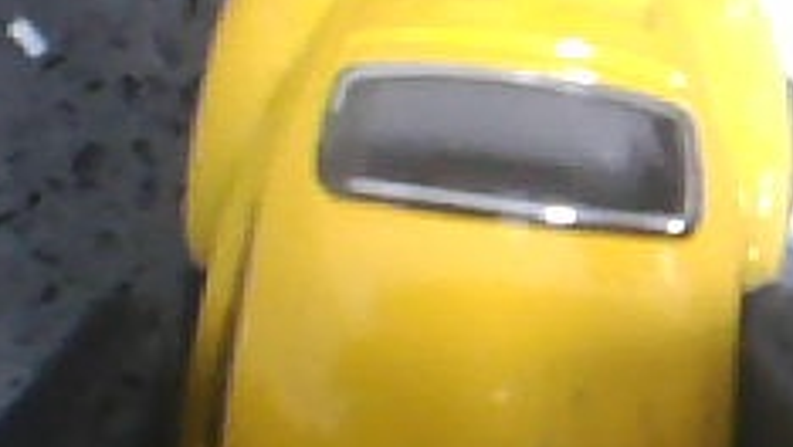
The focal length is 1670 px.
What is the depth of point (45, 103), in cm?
13.6
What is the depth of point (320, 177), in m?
0.099
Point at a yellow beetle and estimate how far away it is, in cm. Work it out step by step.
Position in the image: (489, 198)
Opposite edges: (194, 352), (729, 409)
Apparent size = √((729 - 194)² + (409 - 352)²) = 538 px
Real size ≈ 3.3 cm
Depth = focal length × real size / apparent size = 1670 × 3.3 / 538 = 10.2 cm
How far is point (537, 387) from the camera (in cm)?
9.7
